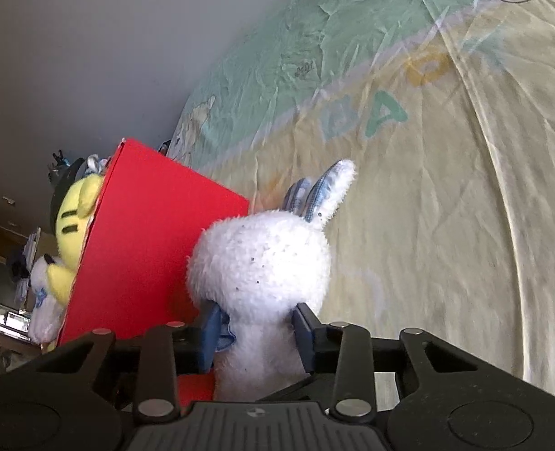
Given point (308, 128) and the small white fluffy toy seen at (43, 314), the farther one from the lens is the small white fluffy toy seen at (43, 314).
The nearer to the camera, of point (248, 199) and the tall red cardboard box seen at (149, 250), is the tall red cardboard box seen at (149, 250).
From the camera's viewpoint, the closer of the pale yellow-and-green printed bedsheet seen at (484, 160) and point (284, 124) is the pale yellow-and-green printed bedsheet seen at (484, 160).
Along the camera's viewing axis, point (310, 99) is 30.0 centimetres out.
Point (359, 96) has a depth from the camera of 24.4 centimetres.
